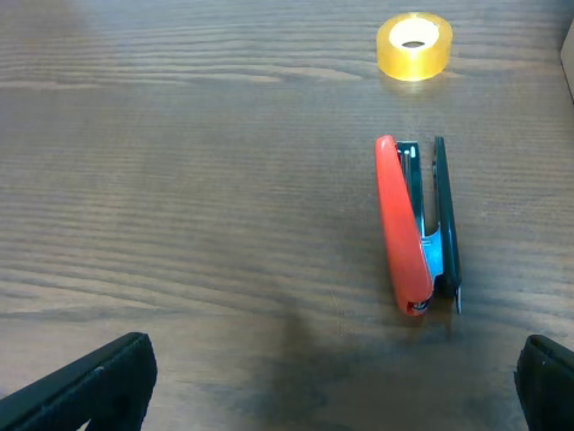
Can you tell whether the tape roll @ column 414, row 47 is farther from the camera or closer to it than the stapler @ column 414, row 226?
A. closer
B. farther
B.
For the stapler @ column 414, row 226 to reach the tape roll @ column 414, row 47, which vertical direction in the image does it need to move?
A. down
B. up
B.
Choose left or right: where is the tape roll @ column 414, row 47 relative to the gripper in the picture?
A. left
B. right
B.
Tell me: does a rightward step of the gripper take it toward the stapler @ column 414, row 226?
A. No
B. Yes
B.
